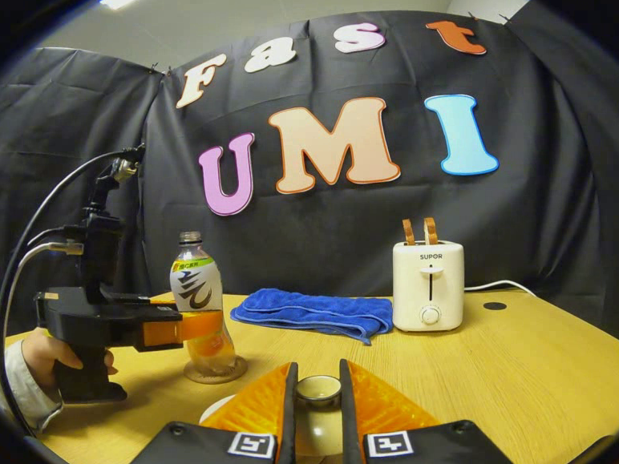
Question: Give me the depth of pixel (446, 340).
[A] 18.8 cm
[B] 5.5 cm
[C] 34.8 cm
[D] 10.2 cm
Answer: [C] 34.8 cm

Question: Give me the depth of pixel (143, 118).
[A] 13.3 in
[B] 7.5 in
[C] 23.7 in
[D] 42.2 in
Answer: [D] 42.2 in

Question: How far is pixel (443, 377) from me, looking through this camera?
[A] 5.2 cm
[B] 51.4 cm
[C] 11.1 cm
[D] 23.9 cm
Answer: [D] 23.9 cm

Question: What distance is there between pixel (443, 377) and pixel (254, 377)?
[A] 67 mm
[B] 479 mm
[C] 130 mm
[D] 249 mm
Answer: [D] 249 mm

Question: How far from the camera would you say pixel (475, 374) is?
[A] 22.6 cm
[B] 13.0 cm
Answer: [A] 22.6 cm

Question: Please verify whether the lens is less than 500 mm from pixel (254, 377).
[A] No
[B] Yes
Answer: [B] Yes

